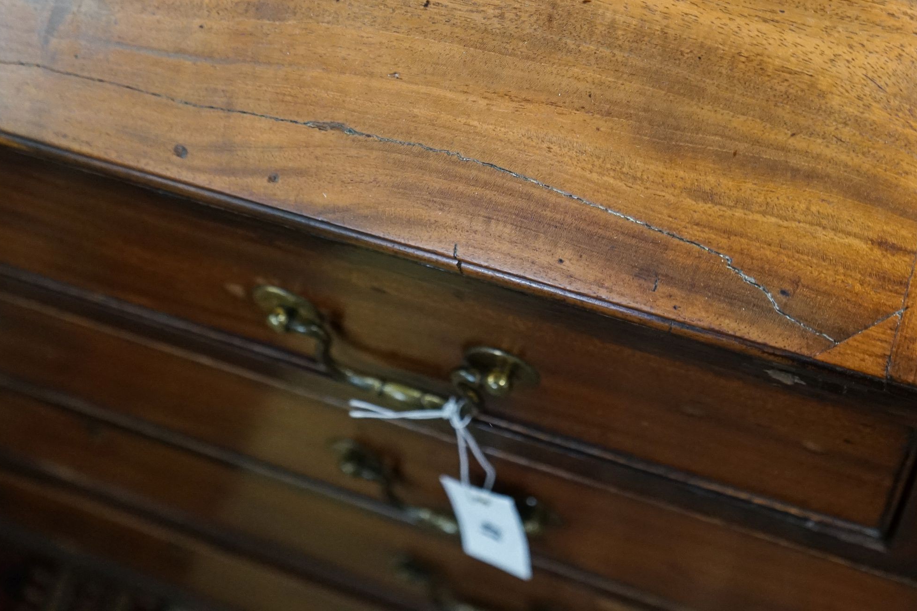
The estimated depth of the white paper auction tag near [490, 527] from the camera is 596 mm.
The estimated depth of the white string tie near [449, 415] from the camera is 541 mm.
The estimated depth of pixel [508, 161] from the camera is 459 mm.
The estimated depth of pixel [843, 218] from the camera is 444 mm.
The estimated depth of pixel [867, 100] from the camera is 450 mm.
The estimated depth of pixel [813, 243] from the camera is 444 mm.
